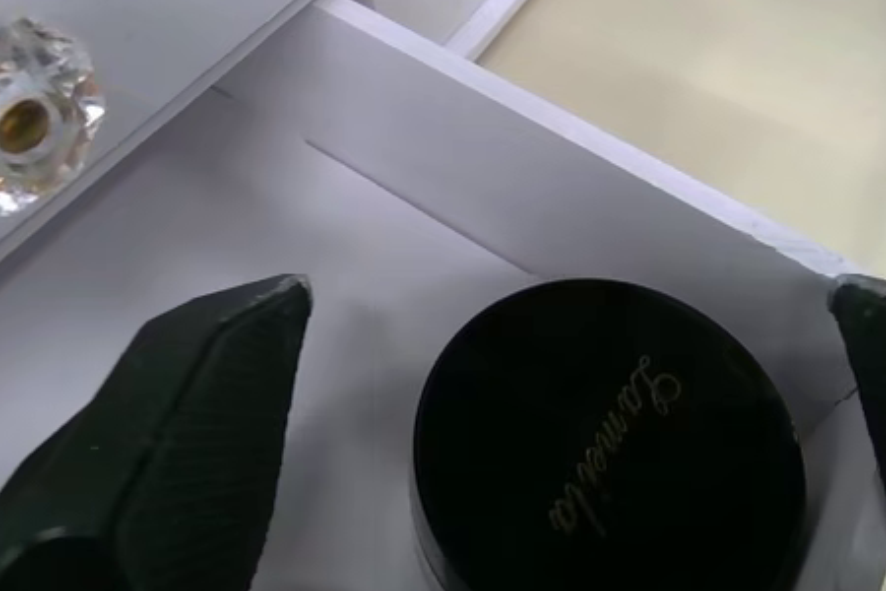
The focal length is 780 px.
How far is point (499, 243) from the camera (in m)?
0.144
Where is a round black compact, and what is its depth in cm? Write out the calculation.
Position in the image: (609, 467)
Opposite edges: (414, 471), (802, 471)
Apparent size = 802 − 414 = 388 px
Real size ≈ 4.3 cm
Depth = focal length × real size ÷ apparent size = 780 × 4.3 ÷ 388 = 8.6 cm
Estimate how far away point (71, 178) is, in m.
0.083
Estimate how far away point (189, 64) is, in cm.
9.9
